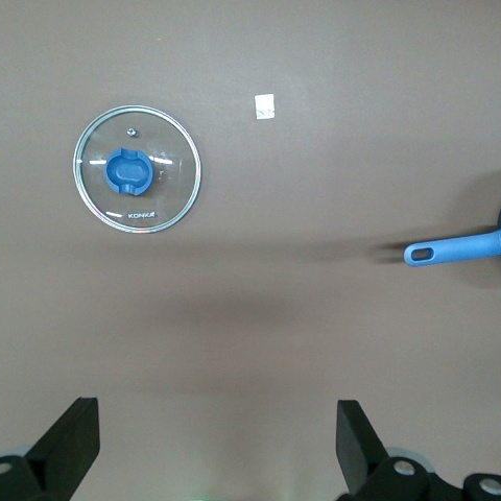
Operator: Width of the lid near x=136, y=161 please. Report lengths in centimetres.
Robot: Somewhere near 17 centimetres.
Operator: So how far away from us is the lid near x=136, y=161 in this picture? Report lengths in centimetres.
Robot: About 51 centimetres from the camera.
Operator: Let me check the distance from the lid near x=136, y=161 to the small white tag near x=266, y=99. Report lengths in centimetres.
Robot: roughly 19 centimetres
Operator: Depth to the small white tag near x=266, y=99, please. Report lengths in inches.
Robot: I'd say 21 inches.
